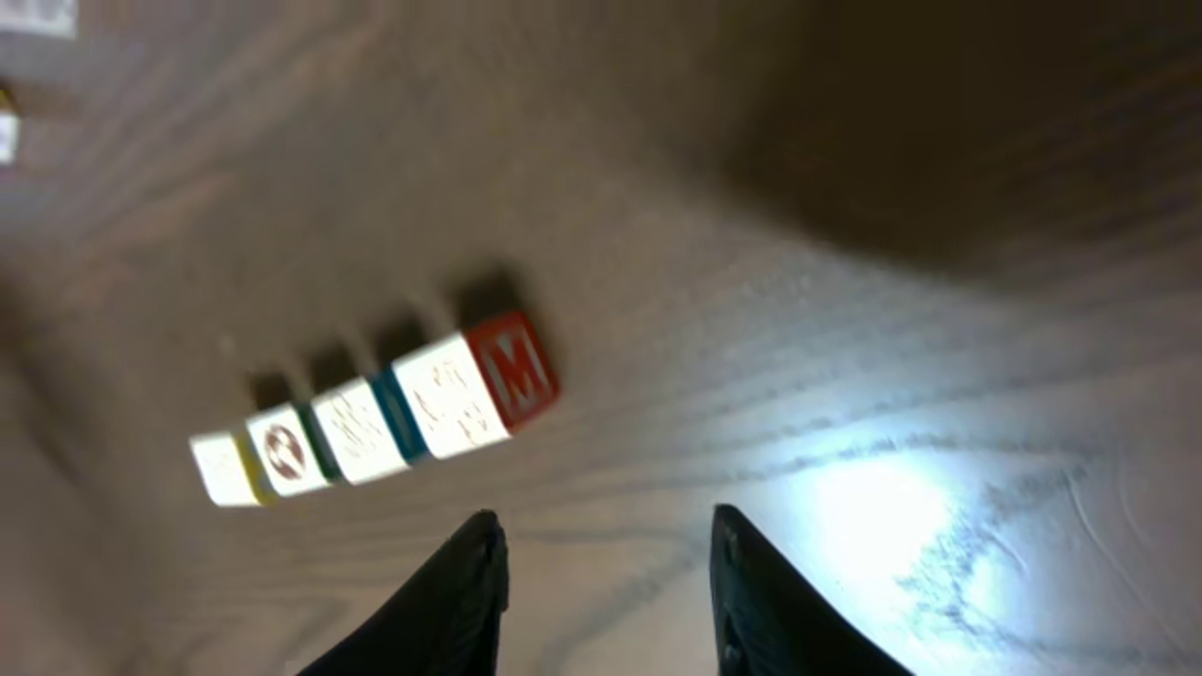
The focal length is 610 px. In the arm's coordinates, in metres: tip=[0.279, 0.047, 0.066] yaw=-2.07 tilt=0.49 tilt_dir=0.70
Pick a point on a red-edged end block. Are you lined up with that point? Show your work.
Red-edged end block: pixel (508, 348)
Spot straight below the gripper: (728, 401)
Gap right in the image ≈ -0.060 m
Gap up in the image ≈ 0.010 m
Image right, in the arm's axes = (cos(yaw), sin(yaw)) = (cos(-2.07), sin(-2.07)) = (-0.479, -0.878)
Image up, in the arm's axes = (-sin(yaw), cos(yaw)) = (0.878, -0.479)
Move = gap right · image right + gap up · image up = -0.060 · (-0.479, -0.878) + 0.010 · (0.878, -0.479) = (0.038, 0.048) m
Target = tip + move = (0.279, 0.047) + (0.038, 0.048) = (0.317, 0.095) m
Length of the move = √(0.038² + 0.048²) = 0.061 m
Lined up (within 0.02 m)? 0.061 ≥ 0.02, so no
